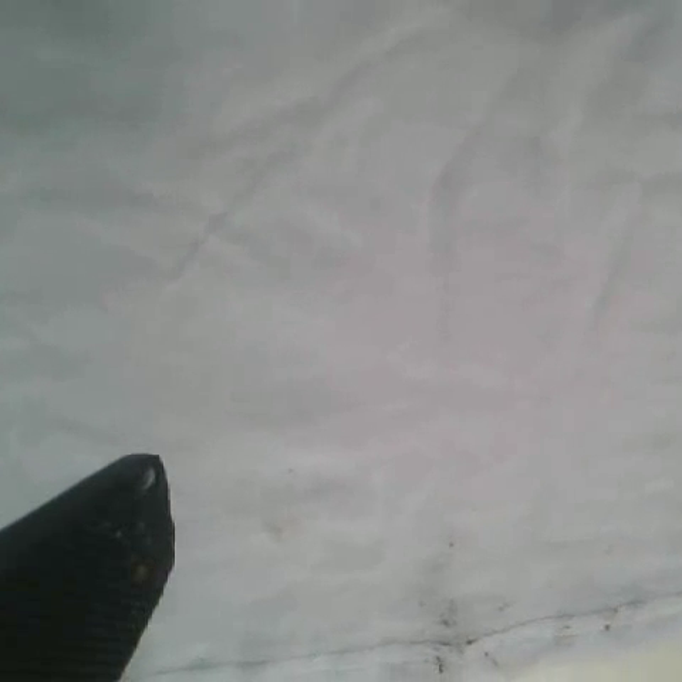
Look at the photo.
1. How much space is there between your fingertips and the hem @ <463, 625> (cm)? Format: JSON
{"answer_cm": 10.7}
